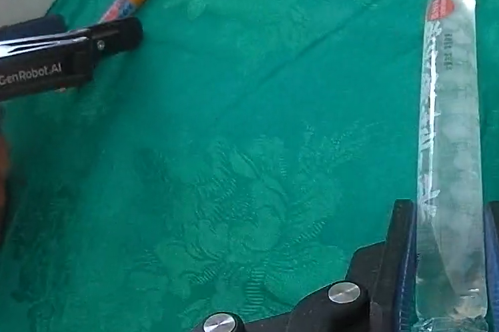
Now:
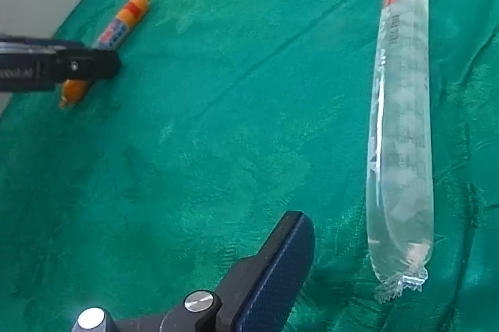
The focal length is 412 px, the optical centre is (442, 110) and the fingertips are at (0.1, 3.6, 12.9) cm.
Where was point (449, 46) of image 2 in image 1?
[492, 68]
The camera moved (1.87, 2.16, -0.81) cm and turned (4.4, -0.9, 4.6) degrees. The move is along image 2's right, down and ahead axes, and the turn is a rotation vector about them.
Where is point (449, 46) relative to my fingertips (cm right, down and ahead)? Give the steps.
Match in image 1: (492, 68)
Lens distortion: small
With the camera's turn undone = (492, 68) rotated by (-4.4, 0.9, -4.6) degrees = (496, 96)
Shift in y = 96 - 46 = 50 px
Pixels from centre = 96 - 110 = -14 px
Depth = (focal length * move down - pixels from centre * move ahead) / shift = (412 * 2.16 - (-14) * (-0.81)) / 50 = (889.92 - 11.34) / 50 = 878.58 / 50 = 17.6 cm
Right of the camera = (x - centre x) * depth / focal length = (449 - 442) * 17.6 / 412 = 0.3 cm
Down from the camera = (y - centre y) * depth / focal length = (46 - 110) * 17.6 / 412 = -2.7 cm
Offset = (right, down, depth) - fingertips = (0.3, -2.7, 17.6) - (0.1, 3.6, 12.9) = (0.2, -6.3, 4.7) cm
Is that point where the fingertips would close? no
